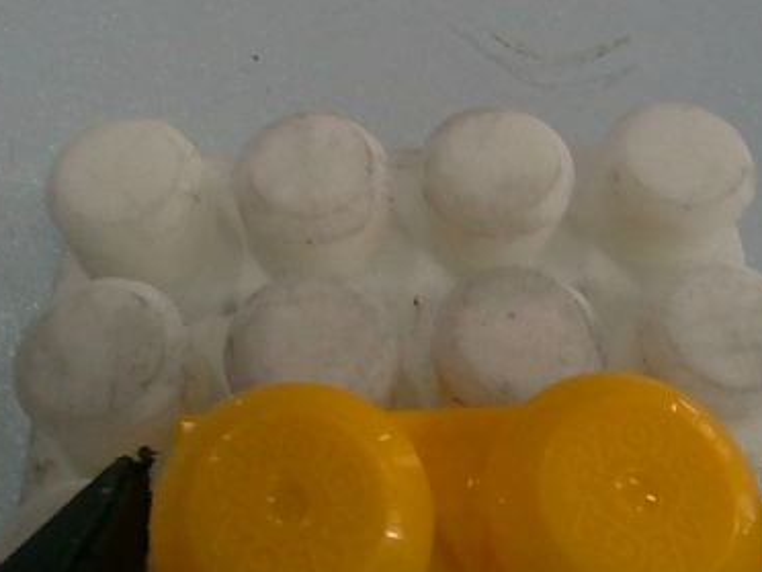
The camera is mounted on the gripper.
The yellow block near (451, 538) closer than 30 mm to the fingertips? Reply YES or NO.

YES

